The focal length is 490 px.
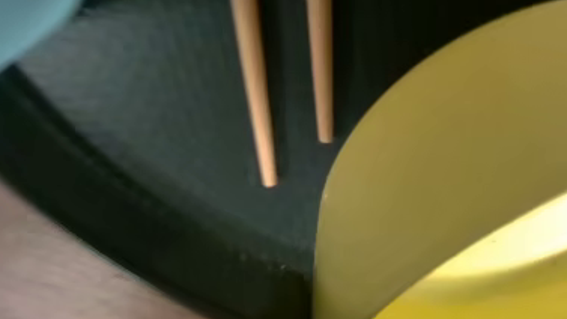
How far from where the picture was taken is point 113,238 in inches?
7.29

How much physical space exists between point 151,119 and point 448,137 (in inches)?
4.63

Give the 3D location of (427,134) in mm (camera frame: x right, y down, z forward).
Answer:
(23, -4, 75)

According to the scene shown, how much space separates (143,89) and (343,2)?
0.239 feet

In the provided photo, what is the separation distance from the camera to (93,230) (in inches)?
7.22

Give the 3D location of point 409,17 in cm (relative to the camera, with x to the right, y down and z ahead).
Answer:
(3.3, -3.7, 12.2)

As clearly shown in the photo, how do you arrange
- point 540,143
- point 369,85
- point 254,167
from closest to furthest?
1. point 540,143
2. point 369,85
3. point 254,167

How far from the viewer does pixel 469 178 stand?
0.207 feet

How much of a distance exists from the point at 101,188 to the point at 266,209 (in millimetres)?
63

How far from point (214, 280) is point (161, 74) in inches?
3.21

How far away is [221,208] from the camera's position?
17.9 centimetres

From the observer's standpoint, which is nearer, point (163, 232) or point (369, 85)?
point (369, 85)

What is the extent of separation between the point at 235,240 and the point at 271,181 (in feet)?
0.12

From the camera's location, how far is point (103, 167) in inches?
7.27

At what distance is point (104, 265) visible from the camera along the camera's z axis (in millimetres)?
222

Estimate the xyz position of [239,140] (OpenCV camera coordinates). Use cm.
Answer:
(-1.4, -0.6, 16.0)

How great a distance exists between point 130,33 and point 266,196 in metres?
0.07

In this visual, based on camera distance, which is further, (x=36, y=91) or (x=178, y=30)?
(x=36, y=91)

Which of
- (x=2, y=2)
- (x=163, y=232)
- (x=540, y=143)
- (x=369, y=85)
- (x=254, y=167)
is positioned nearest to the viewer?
(x=540, y=143)

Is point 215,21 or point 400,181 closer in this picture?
point 400,181

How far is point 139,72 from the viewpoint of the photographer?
0.16 metres

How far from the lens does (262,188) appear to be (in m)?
0.17

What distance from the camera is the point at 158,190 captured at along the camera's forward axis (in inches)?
7.21
